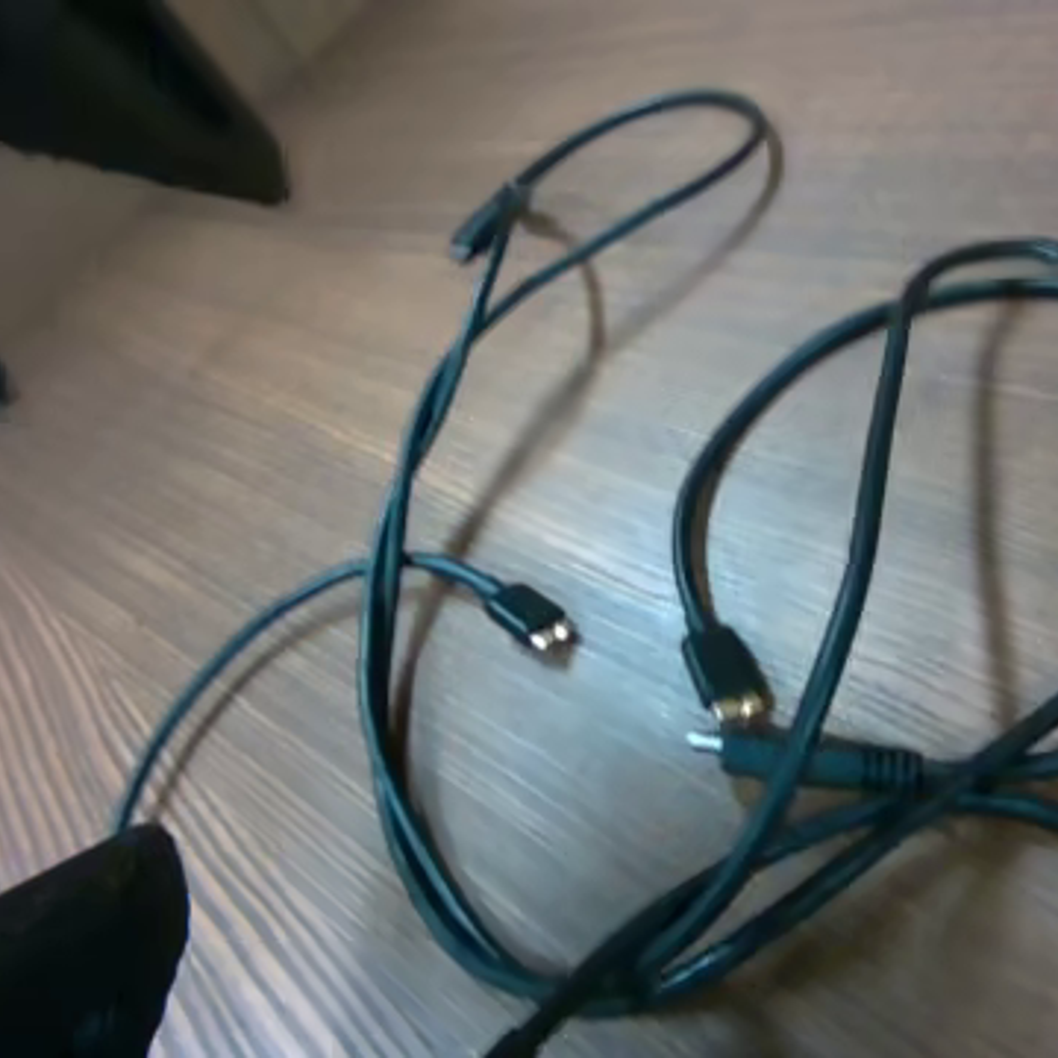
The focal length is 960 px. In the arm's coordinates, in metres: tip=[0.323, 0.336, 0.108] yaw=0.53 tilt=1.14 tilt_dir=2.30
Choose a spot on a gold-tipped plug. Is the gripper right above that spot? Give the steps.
Gold-tipped plug: at (730, 706)
Where the gripper would land: below the image
Error right in the image ≈ -0.028 m
Error up in the image ≈ 0.080 m
Image right, in the arm's axes = (cos(yaw), sin(yaw)) = (cos(0.53), sin(0.53)) = (0.863, 0.506)
Image up, in the arm's axes = (-sin(yaw), cos(yaw)) = (-0.506, 0.863)
Move = error right * image right + error up * image up = -0.028 * (0.863, 0.506) + 0.080 * (-0.506, 0.863) = (-0.065, 0.055) m
Target = tip + move = (0.323, 0.336) + (-0.065, 0.055) = (0.258, 0.391) m
Distance to move = sqrt((-0.065)^2 + 0.055^2) = 0.085 m
Lined up (within 0.02 m)? 0.085 >= 0.02, so no
